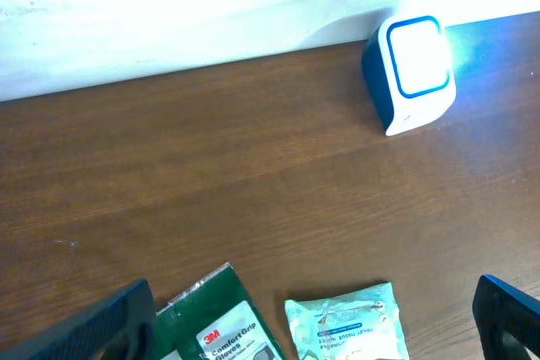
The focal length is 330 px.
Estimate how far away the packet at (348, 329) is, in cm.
37.0
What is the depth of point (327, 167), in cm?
40.6
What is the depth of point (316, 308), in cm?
34.6
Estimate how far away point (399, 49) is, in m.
0.364
